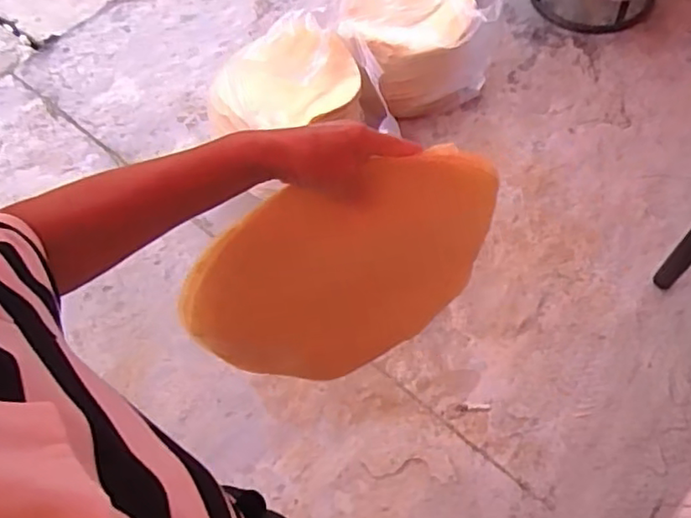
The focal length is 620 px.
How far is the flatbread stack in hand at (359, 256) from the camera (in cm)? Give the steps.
Edge pixels: (198, 343), (495, 170)
True size ≈ 35.8 cm
Apparent size = √((495 − 198)² + (343 − 170)²) = 344 px
Depth = focal length × true size / apparent size = 620 × 35.8 / 344 = 64.5 cm
